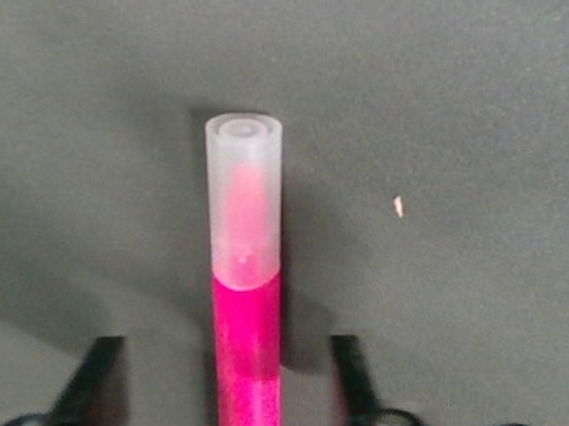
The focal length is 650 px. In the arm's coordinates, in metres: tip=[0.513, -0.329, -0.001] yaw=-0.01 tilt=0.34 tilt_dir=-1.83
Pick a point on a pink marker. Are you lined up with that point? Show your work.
Pink marker: at (243, 140)
Going straight down, the gripper lands at: (228, 398)
Error right in the picture ≈ 0.007 m
Error up in the picture ≈ 0.073 m
Picture right, in the arm's axes = (cos(yaw), sin(yaw)) = (cos(-0.01), sin(-0.01)) = (1.000, -0.010)
Picture up, in the arm's axes = (-sin(yaw), cos(yaw)) = (0.010, 1.000)
Move = error right * picture right + error up * picture up = 0.007 * (1.000, -0.010) + 0.073 * (0.010, 1.000) = (0.008, 0.073) m
Target = tip + move = (0.513, -0.329) + (0.008, 0.073) = (0.521, -0.256) m
Length of the move = sqrt(0.008^2 + 0.073^2) = 0.073 m
Lined up (within 0.02 m)? 0.073 >= 0.02, so no
